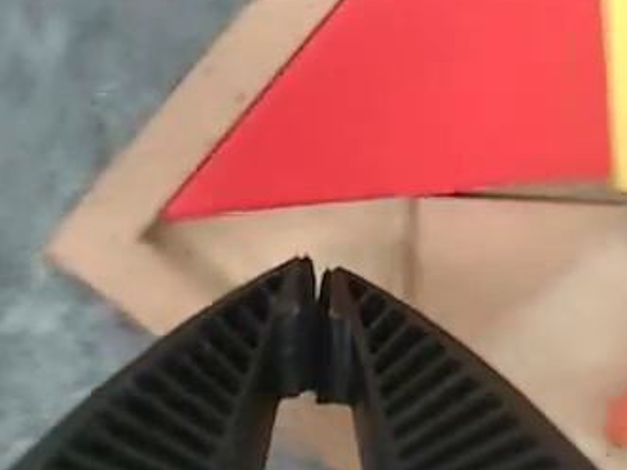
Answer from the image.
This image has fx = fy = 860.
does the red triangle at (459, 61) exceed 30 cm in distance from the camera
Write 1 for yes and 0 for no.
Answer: 0
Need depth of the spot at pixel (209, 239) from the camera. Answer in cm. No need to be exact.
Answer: 14 cm
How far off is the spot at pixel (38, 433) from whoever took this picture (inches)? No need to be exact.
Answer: 6 in
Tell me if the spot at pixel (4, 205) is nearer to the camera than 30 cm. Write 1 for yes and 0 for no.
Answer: 1
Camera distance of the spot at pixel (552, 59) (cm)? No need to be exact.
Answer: 13 cm
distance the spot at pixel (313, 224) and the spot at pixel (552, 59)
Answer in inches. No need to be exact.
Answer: 2 in
